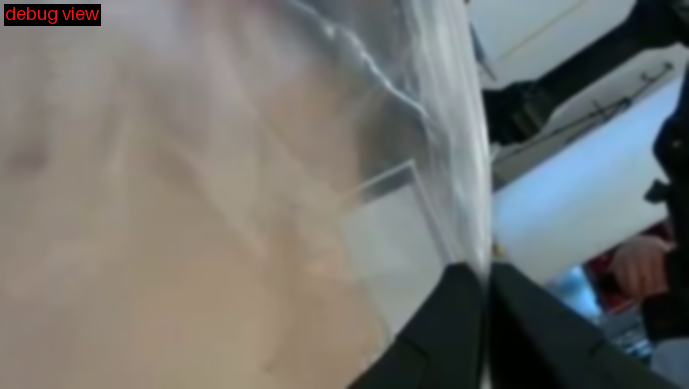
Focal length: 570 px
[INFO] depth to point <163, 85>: 32.6 cm
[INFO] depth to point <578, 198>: 239.7 cm
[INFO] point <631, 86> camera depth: 283.7 cm
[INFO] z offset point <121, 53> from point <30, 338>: 8.3 cm
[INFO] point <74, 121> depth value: 30.0 cm
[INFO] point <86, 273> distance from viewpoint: 27.1 cm
